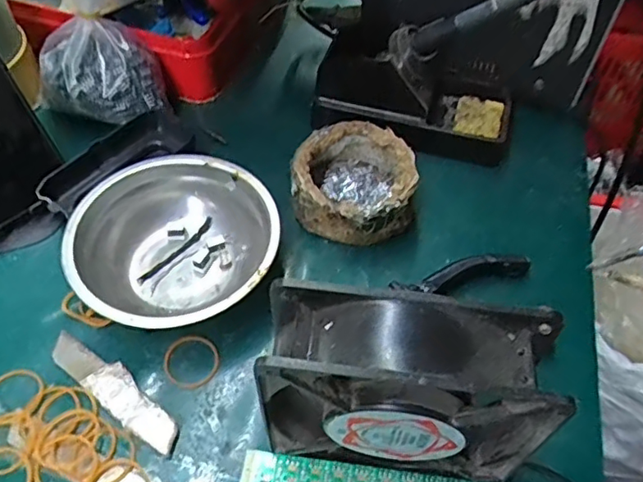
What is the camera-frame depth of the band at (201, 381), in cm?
33.3
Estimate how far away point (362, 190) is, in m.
0.373
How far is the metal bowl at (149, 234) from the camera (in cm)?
35.6
